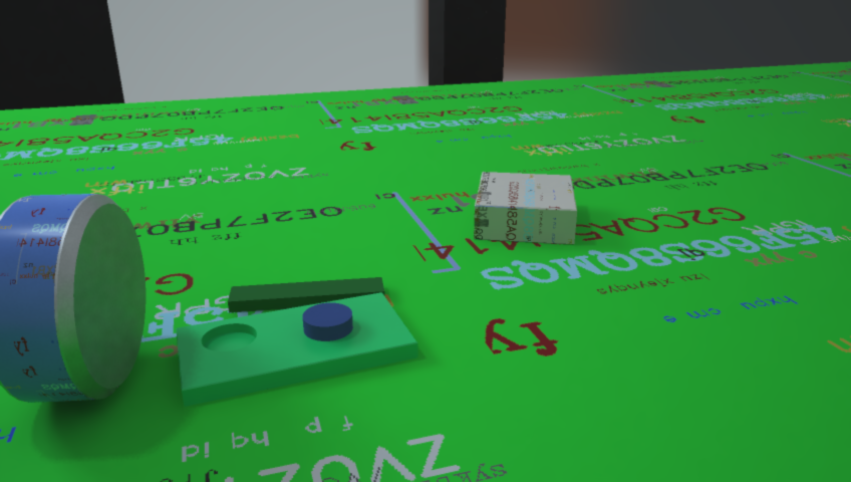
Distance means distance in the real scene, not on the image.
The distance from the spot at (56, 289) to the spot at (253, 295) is 12.7 centimeters.
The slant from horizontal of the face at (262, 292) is 0°.
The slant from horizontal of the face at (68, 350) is 88°.
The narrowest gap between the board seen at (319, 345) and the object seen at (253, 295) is 0.4 centimeters.
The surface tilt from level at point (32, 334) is 80°.
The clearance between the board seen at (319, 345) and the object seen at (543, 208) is 10.7 centimeters.
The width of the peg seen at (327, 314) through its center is 2.4 centimeters.
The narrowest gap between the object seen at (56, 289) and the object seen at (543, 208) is 20.6 centimeters.
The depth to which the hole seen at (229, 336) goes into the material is 0.5 centimeters.
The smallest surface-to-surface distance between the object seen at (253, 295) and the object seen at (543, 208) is 8.9 centimeters.
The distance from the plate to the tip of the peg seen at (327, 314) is 0.8 centimeters.
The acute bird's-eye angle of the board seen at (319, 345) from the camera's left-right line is 21°.
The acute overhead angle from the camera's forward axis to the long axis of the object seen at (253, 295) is 82°.
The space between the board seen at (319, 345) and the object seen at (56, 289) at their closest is 1.5 centimeters.
